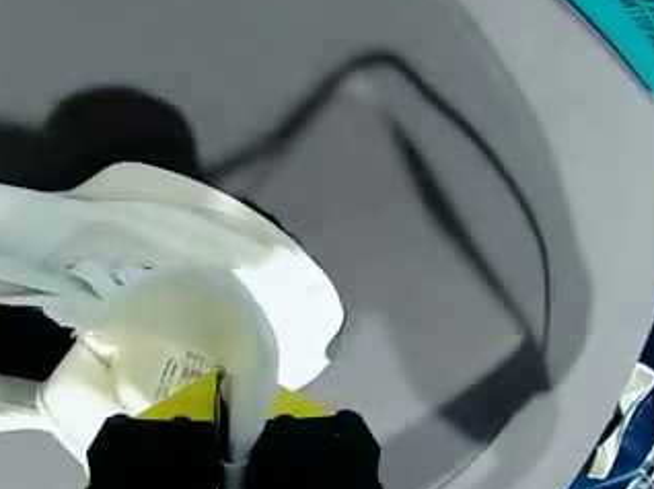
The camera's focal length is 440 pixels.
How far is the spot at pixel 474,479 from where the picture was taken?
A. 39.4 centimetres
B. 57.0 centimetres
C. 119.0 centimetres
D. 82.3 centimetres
A.
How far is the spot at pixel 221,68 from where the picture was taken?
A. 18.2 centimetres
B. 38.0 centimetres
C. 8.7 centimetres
A.
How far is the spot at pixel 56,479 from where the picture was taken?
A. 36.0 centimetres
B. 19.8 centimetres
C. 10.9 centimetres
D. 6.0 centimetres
B.
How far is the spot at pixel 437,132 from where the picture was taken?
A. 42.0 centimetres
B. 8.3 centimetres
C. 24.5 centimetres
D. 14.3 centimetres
C.
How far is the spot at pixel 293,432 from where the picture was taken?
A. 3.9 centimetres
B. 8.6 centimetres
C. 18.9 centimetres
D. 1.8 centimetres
B.
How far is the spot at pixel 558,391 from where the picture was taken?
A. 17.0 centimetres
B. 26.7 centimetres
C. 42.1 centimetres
C.
